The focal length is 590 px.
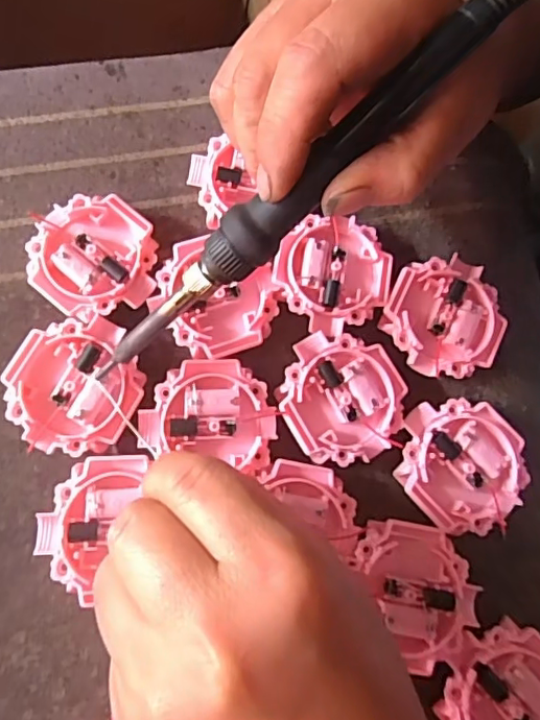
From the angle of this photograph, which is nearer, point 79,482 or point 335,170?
point 335,170

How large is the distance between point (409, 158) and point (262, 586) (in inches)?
5.17

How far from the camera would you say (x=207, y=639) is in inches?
6.19

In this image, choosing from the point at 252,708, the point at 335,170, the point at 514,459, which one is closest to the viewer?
the point at 252,708

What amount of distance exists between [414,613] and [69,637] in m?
0.13

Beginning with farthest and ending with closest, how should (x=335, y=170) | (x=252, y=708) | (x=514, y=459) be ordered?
(x=514, y=459) → (x=335, y=170) → (x=252, y=708)

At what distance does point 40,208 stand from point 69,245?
0.03 metres

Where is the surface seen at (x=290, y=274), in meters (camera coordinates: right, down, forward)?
(0.009, -0.039, 0.257)

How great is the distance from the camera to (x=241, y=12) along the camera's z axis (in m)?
0.76

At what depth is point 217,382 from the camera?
24.9 centimetres

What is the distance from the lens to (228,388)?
0.25 meters

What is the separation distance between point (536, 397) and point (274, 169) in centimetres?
18.4

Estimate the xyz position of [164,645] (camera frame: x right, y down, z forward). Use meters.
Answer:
(-0.028, 0.071, 0.164)

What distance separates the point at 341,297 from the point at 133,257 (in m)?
0.09

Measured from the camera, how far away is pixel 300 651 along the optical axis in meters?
0.16

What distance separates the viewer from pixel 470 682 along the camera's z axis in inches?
9.97

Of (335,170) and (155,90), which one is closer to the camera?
(335,170)

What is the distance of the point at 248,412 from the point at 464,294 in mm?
112

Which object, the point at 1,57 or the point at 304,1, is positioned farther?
the point at 1,57

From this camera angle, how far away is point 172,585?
0.543 feet

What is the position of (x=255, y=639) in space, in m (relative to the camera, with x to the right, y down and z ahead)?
(-0.004, 0.066, 0.157)

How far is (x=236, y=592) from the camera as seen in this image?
0.16m

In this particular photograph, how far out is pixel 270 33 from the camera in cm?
17.5
